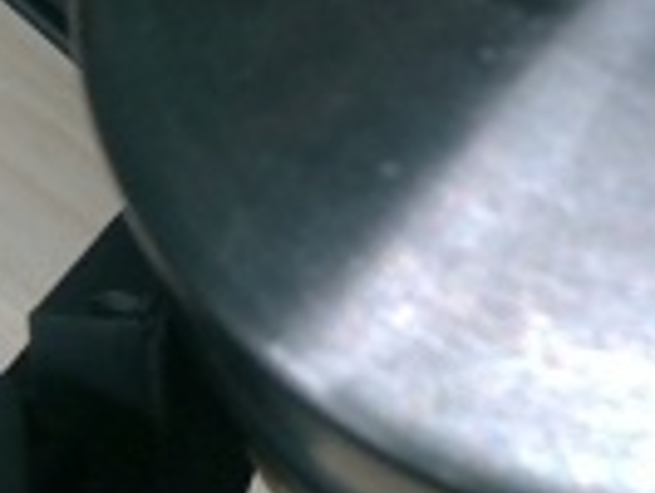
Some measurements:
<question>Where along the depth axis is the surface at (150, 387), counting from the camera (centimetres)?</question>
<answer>8.0 centimetres</answer>
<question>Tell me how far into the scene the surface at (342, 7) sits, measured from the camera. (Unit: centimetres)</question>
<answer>6.8 centimetres</answer>
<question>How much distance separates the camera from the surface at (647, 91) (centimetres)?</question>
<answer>6.2 centimetres</answer>
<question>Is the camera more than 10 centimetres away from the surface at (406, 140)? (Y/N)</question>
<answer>N</answer>
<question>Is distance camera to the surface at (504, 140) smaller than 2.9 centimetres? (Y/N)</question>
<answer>N</answer>
